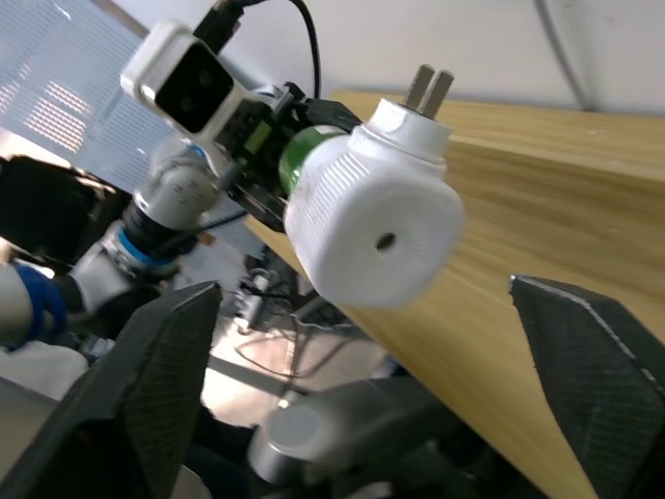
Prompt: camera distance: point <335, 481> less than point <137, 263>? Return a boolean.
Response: false

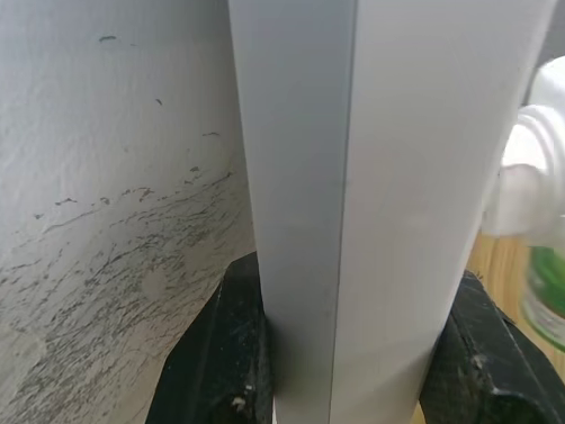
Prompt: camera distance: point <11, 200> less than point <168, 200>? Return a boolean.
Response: true

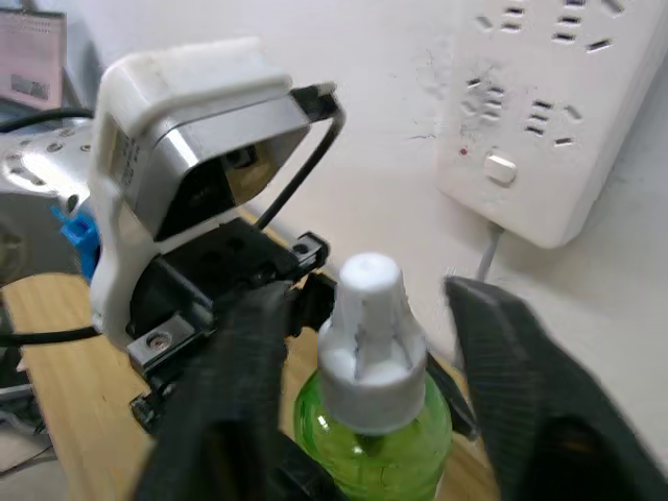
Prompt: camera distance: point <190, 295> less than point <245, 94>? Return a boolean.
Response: false

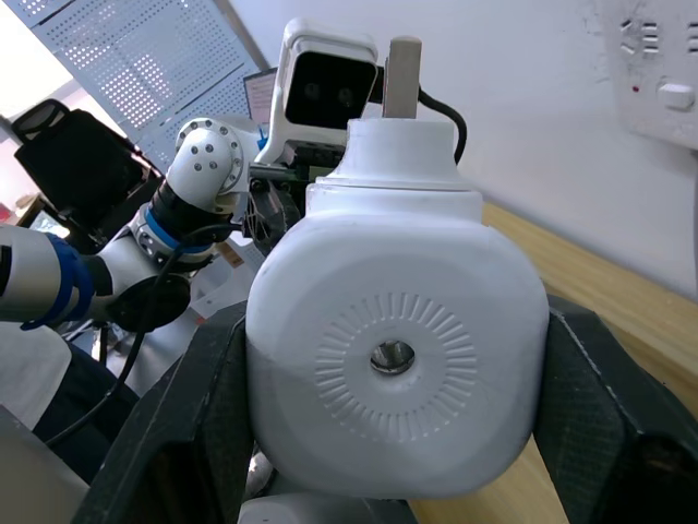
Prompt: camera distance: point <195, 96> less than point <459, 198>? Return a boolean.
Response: false

